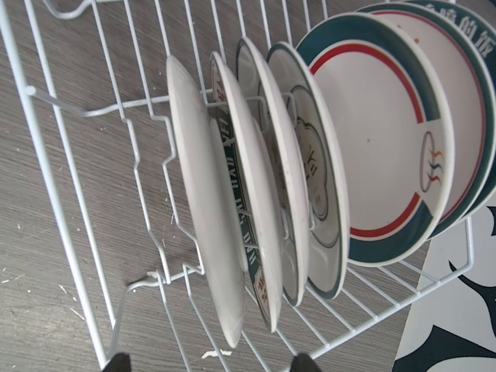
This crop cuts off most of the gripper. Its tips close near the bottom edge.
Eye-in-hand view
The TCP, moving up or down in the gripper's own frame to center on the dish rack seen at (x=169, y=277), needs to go 10.2 cm down.
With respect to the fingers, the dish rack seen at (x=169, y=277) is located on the left.
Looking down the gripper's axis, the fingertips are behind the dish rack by 16.1 cm.
